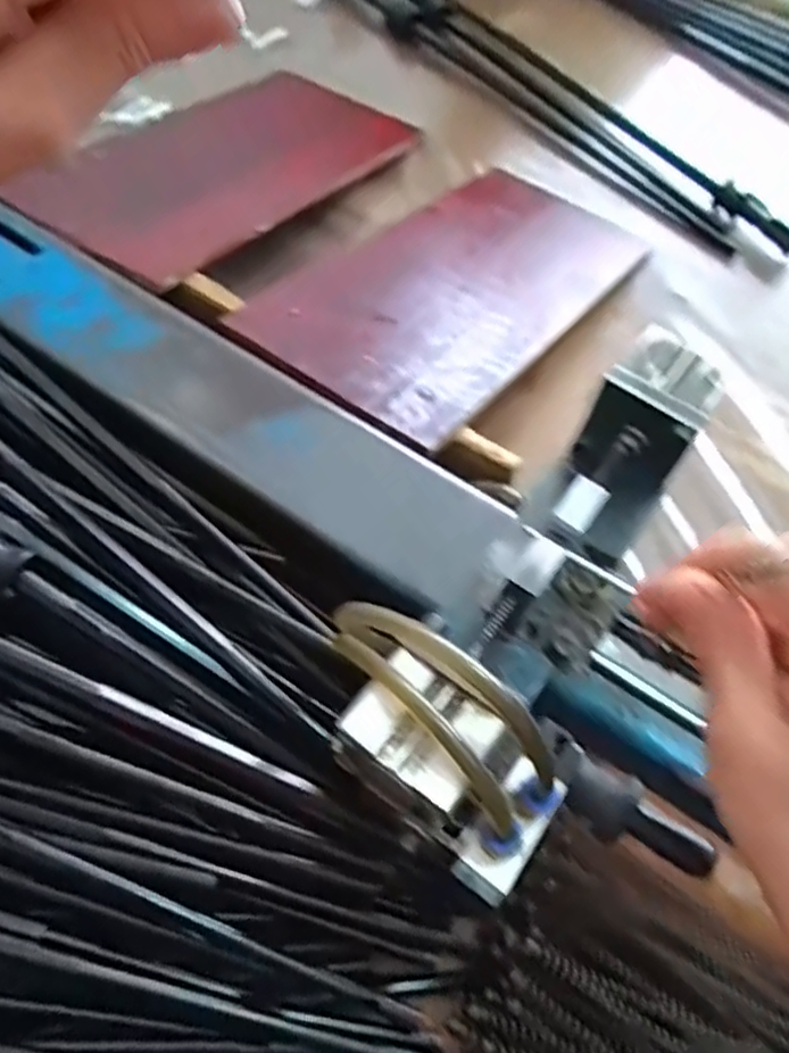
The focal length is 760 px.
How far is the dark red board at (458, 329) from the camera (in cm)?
57.0
